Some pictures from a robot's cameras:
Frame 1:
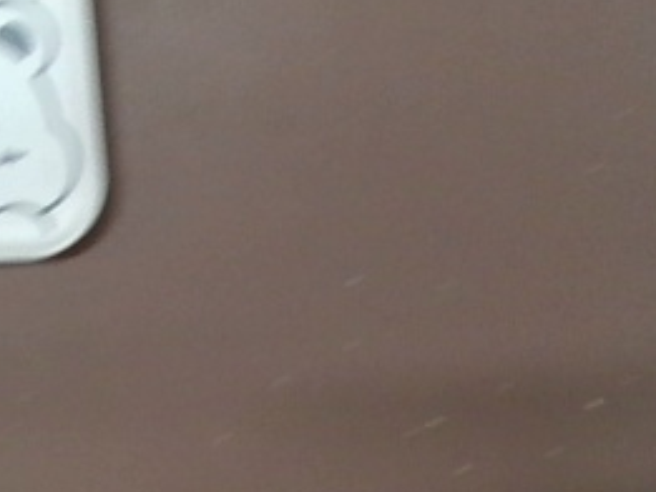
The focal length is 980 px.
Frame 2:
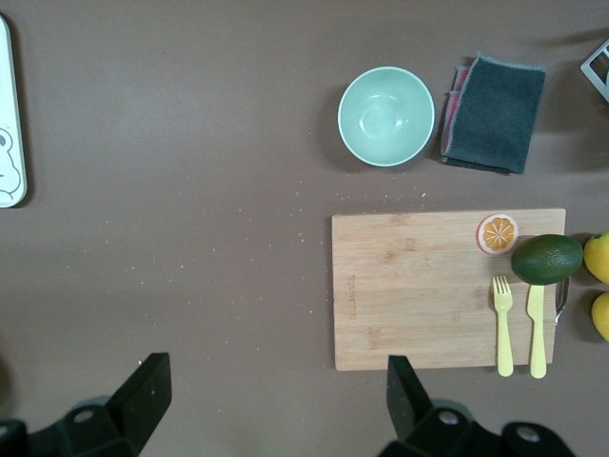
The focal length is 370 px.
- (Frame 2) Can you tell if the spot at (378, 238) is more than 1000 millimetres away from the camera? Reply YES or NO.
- NO
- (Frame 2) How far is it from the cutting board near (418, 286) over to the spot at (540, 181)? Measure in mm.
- My estimate is 229 millimetres.
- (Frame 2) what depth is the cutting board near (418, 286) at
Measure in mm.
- It's 533 millimetres away.
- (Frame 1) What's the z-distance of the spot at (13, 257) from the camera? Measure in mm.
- I'd estimate 439 millimetres.
